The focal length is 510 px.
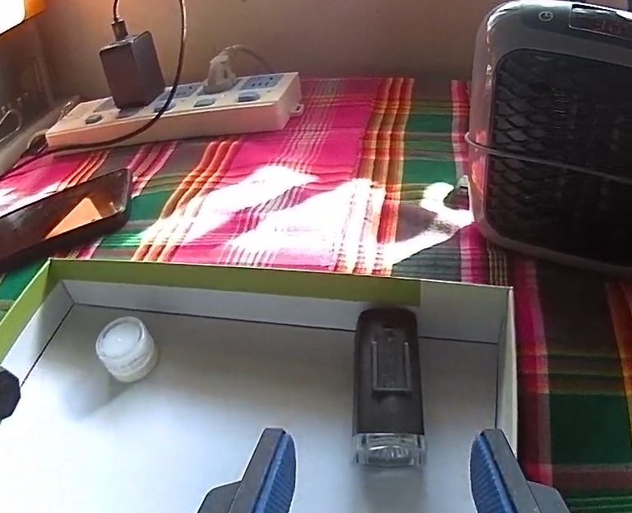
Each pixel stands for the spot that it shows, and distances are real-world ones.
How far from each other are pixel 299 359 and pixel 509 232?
122mm

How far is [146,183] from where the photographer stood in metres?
0.379

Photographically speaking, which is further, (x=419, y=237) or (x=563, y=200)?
(x=419, y=237)

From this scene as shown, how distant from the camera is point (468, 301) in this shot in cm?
20.1

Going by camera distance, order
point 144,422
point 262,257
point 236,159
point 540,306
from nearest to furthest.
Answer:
point 144,422, point 540,306, point 262,257, point 236,159

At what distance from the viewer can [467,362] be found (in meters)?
0.207

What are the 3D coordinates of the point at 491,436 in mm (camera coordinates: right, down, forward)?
(39, 40, 103)

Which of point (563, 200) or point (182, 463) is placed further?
point (563, 200)

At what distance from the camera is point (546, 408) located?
187 mm

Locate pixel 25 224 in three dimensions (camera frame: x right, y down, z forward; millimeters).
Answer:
(-226, -31, 348)

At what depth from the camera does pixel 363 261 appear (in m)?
0.270

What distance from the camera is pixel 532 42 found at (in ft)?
0.615

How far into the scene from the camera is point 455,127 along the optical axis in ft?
1.263

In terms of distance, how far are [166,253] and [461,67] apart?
13.95 inches

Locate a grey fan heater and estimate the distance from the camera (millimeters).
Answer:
[588, 135], 194 millimeters

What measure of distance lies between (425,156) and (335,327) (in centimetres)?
17.5

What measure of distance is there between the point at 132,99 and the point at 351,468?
1.307 ft

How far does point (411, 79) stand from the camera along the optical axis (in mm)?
474
